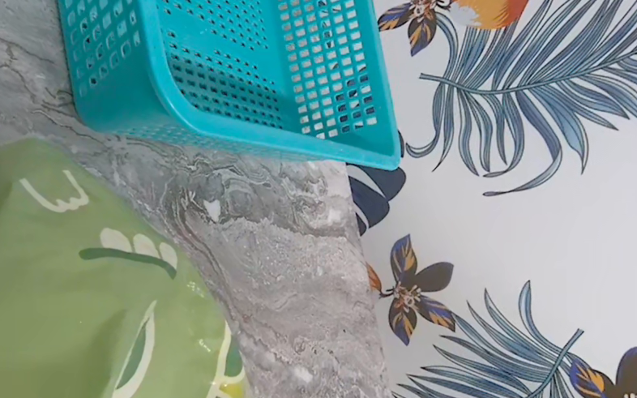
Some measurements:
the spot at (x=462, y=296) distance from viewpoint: 725 mm
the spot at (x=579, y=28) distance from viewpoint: 678 mm
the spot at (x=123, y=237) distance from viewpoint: 267 mm
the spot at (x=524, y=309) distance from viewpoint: 689 mm
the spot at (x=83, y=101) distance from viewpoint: 331 mm
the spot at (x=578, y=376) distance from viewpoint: 659 mm
